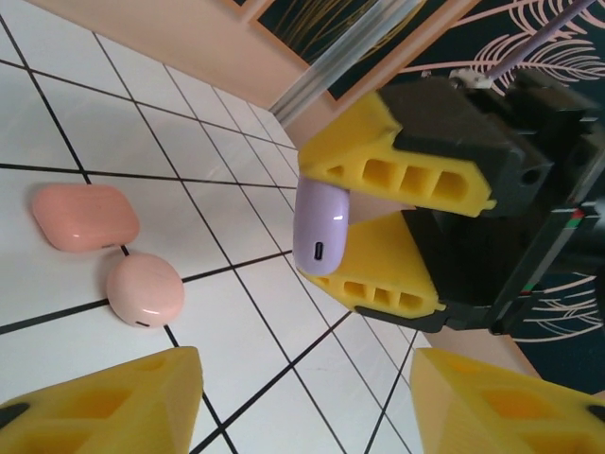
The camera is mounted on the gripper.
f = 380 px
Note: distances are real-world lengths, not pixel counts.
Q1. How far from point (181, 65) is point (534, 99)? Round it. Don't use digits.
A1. twenty-one inches

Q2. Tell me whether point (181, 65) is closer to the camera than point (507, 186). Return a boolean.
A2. false

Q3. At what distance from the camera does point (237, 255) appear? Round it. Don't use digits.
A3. fourteen inches

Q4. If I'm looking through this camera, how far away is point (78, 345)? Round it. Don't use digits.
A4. eight inches

